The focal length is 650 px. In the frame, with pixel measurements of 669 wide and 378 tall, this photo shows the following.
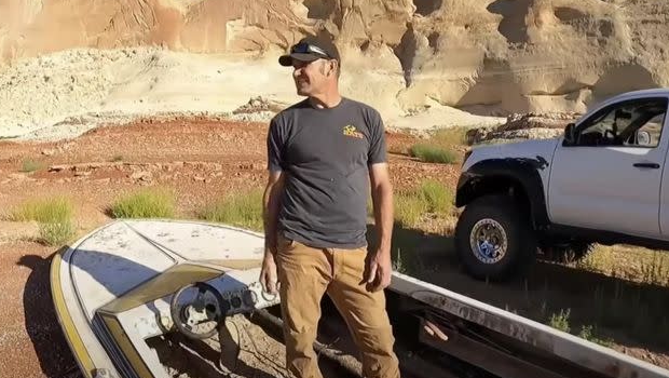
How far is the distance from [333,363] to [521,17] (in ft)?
135

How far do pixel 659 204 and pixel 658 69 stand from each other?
37043 millimetres

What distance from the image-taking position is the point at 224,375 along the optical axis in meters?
4.38

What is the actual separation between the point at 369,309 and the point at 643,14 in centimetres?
4249

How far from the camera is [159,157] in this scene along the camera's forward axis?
20.7 meters

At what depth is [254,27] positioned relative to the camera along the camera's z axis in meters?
53.5

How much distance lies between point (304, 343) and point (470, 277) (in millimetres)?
4029

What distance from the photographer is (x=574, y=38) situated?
39858 millimetres

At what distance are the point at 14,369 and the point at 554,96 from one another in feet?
130

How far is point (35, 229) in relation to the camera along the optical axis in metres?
9.56

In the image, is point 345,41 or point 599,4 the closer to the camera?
point 599,4

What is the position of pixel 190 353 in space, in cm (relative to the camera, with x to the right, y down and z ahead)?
(-102, 117, 458)

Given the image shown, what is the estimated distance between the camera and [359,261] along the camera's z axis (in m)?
3.19

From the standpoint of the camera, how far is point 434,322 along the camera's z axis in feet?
14.1

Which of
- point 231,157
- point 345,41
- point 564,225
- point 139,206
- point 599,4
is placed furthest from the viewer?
point 345,41

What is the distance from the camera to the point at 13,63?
171 ft

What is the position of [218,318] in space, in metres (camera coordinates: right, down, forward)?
(-0.76, 0.85, 4.24)

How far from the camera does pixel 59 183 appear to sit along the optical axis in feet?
48.9

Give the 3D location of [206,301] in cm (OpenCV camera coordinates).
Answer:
(-83, 74, 420)

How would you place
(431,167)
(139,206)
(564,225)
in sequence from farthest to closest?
(431,167)
(139,206)
(564,225)

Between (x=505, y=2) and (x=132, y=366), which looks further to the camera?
(x=505, y=2)

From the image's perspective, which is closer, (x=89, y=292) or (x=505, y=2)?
(x=89, y=292)

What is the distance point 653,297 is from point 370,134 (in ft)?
15.2
